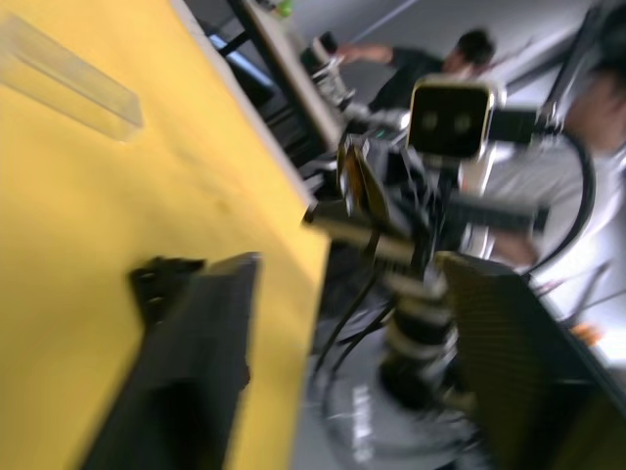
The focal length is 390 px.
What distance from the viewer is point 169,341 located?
0.062 metres

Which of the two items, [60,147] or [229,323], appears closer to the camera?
[229,323]

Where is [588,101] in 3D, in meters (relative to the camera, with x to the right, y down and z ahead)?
(0.710, -0.330, 0.981)

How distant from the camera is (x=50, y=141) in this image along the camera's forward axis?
0.740 feet

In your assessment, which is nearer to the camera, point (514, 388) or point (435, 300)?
point (514, 388)

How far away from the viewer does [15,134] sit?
0.682 ft

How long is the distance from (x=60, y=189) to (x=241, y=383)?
19.7 cm

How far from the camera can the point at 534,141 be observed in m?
0.200

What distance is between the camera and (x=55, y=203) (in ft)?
0.679

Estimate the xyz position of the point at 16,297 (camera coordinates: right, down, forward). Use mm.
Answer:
(-127, 29, 166)

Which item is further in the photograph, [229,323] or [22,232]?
[22,232]

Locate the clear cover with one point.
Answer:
(69, 86)

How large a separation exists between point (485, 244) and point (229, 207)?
253 millimetres

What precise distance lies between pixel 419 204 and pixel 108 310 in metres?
0.167

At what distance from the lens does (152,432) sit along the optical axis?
0.051 meters

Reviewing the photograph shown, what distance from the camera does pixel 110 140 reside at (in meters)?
0.276

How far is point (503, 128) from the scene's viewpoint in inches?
7.76

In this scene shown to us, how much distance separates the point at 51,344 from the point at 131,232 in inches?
3.65
